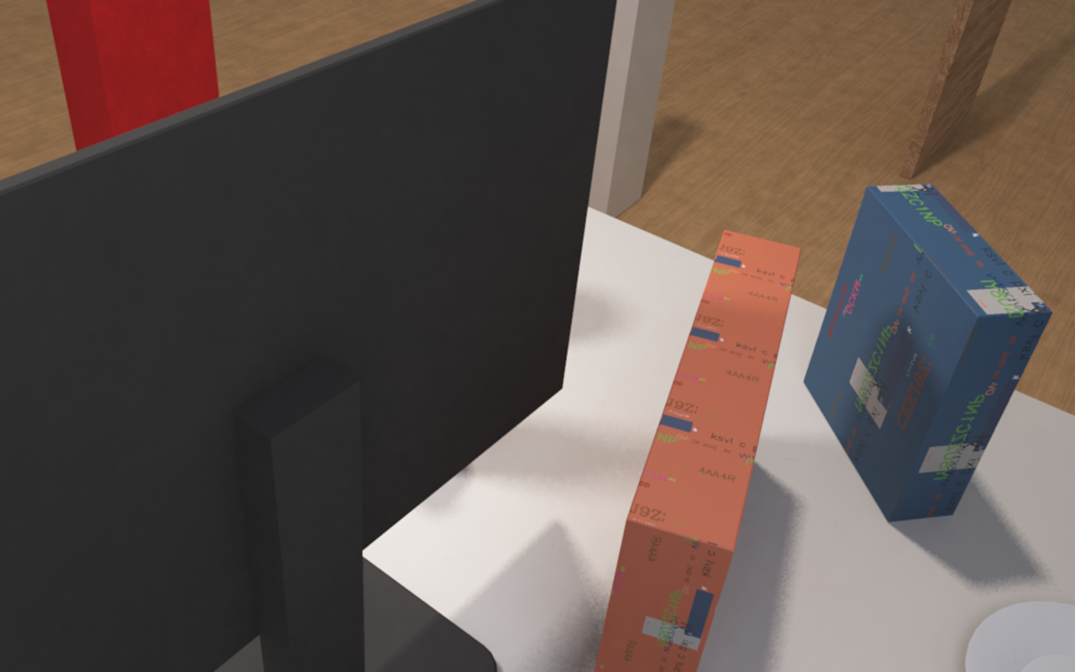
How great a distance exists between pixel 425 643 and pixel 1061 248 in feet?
7.849

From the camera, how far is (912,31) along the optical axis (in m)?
3.675

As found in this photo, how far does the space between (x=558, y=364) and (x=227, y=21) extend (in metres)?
2.831

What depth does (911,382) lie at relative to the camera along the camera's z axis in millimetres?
805

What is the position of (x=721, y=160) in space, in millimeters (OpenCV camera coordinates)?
(486, -464, 2823)

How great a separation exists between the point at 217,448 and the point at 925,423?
52.9 centimetres

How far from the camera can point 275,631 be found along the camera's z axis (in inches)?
22.46

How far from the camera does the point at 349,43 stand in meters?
3.187

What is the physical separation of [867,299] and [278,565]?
0.535 m

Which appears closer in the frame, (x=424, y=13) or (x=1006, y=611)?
(x=1006, y=611)

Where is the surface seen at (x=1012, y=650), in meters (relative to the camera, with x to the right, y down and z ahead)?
(0.335, 0.222, 0.753)

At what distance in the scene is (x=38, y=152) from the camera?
2.547 m

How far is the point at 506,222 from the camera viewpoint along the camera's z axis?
0.605 m

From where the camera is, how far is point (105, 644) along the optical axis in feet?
1.595

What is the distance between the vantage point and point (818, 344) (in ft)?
3.104

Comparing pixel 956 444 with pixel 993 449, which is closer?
pixel 956 444

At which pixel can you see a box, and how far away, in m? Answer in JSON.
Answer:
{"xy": [920, 349], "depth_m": 0.791}

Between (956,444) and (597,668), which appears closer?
(597,668)
